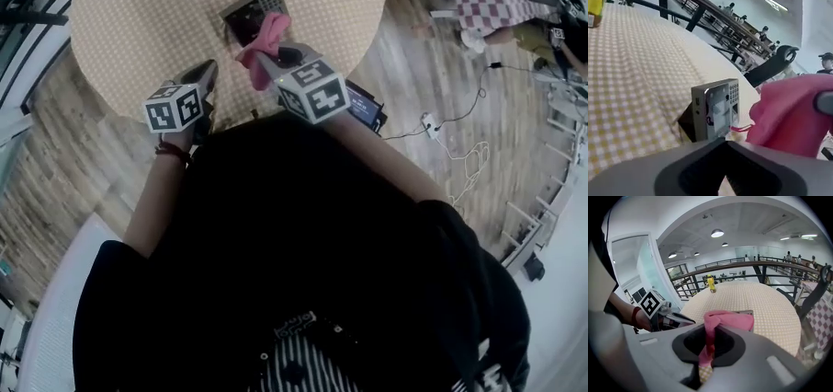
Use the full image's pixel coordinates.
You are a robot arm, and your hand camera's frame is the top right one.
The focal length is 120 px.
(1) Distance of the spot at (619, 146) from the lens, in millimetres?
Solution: It's about 190 millimetres away.
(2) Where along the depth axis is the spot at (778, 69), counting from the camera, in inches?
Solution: Depth: 36.1 inches.
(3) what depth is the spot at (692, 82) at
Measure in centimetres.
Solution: I'd estimate 41.8 centimetres.
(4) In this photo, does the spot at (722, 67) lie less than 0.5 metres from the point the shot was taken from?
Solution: no
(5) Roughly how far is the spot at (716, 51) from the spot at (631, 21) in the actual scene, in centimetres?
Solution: Looks like 53.3 centimetres.
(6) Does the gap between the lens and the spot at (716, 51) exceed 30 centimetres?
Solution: yes
